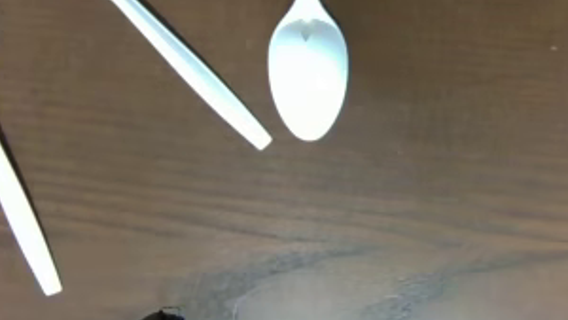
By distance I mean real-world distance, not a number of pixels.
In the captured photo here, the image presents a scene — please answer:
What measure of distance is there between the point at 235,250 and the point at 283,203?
3.2 cm

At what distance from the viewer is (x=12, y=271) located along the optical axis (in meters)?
0.320

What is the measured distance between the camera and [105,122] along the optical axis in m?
0.310

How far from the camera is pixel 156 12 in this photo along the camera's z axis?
0.304m

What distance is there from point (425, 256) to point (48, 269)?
17.9cm

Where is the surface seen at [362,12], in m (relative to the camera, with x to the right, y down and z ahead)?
(0.038, -0.071, 0.291)

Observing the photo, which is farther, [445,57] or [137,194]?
[137,194]

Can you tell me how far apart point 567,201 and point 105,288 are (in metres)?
0.226

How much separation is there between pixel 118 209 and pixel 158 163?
1.12 inches

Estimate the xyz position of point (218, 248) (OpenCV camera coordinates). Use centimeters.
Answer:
(-2.9, 4.2, 30.6)

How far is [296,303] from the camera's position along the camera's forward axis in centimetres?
30.3

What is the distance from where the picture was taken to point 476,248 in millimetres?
290

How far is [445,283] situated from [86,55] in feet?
0.664

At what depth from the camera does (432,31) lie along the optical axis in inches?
11.28

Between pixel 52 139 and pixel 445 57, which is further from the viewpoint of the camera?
pixel 52 139

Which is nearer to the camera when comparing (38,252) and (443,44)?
(443,44)

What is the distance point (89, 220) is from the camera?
31.4 centimetres

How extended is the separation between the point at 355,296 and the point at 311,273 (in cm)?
2.4

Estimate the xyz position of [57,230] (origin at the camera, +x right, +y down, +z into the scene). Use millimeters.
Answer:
(-104, 32, 316)

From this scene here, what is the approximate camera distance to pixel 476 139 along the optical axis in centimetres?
28.6

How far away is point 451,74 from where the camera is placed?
0.286 m
